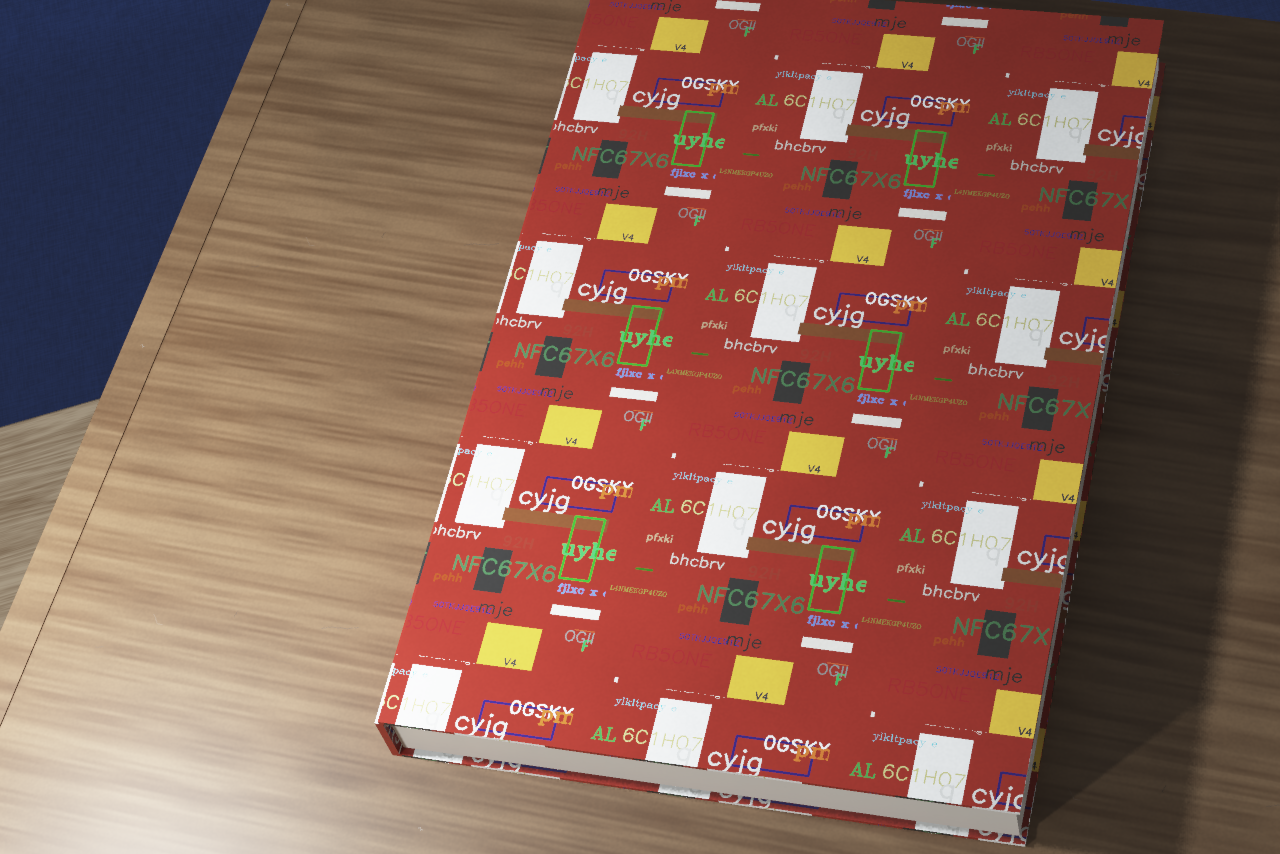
What's the depth of the book at (x=791, y=412) in this frame? [centimetres] Just the number.
72.5

What's the depth of point (x=1155, y=65) in this frame? [centimetres] Just the number.
76.0

What's the depth of point (x=788, y=838) in this frame? [centimetres] Just the number.
68.8

What's the depth of point (x=19, y=270) in this frame? [centimetres] Just the number.
249.3

